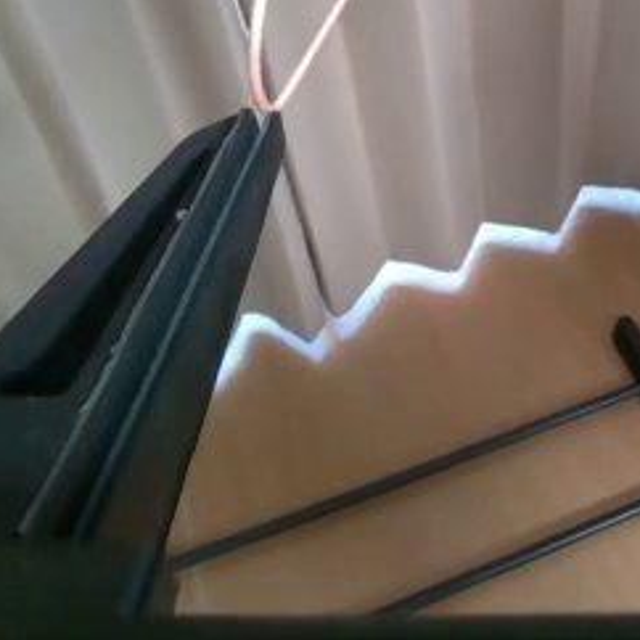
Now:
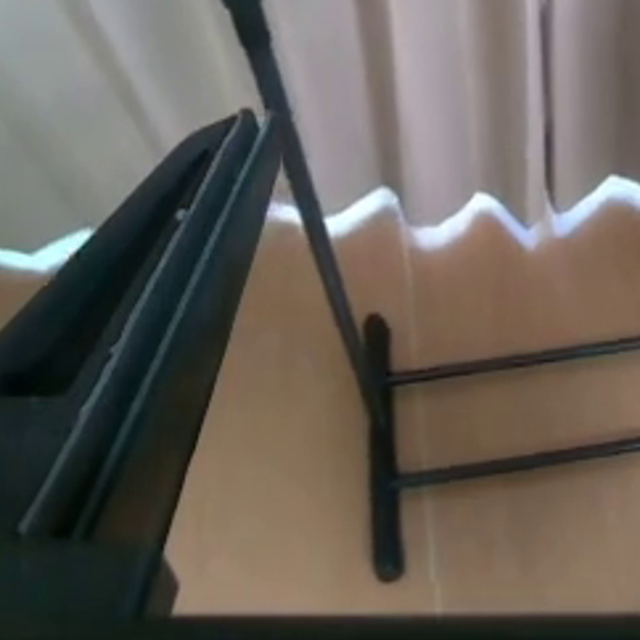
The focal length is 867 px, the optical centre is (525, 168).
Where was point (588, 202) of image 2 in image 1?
[368, 296]
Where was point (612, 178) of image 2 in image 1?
[388, 264]
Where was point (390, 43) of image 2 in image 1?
[92, 190]
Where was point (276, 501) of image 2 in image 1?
out of view
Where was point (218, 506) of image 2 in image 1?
out of view
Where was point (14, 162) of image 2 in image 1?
out of view
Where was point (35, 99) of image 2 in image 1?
out of view
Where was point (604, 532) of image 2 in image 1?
out of view
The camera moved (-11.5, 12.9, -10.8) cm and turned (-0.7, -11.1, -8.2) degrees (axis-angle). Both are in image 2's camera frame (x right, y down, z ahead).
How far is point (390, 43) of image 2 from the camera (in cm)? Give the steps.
Match in image 1: (92, 190)
Lens distortion: small
Without the rotation = (92, 190) rotated by (0.7, 11.1, 8.2) degrees = (287, 132)
Shift in x = 287 - 390 = -103 px
Pixels from centre = 287 - 525 = -238 px
Depth = (focal length * move right - pixels from centre * move ahead) / shift = (867 * (-11.5) - (-238) * (-10.8)) / (-103) = (-9970.5 - 2570.4) / (-103) = -12540.9 / (-103) = 121.8 cm
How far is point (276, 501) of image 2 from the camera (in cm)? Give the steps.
Match in image 1: out of view, so can't triangulate
Estimated depth ≈ 122.7 cm
